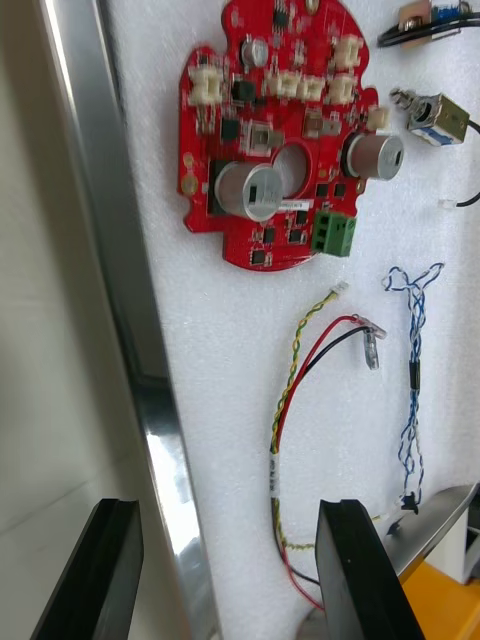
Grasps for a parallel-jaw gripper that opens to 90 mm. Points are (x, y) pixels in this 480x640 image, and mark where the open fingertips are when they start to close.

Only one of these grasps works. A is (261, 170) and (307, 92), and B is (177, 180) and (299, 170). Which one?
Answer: B

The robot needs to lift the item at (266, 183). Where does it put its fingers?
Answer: [[243, 122], [247, 254]]

